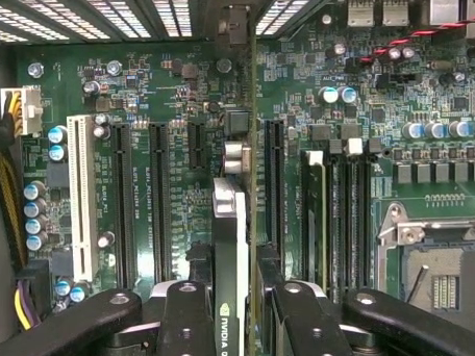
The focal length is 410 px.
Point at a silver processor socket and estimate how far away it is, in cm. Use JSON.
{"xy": [445, 268], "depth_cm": 22.7}
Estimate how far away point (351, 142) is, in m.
0.21
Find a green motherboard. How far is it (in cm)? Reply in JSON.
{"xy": [398, 127], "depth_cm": 22.4}
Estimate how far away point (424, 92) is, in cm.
22.4
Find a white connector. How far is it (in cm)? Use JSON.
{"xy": [80, 195], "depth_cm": 21.2}
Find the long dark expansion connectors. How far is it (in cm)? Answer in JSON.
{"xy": [159, 191], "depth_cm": 22.2}
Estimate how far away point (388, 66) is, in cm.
22.1
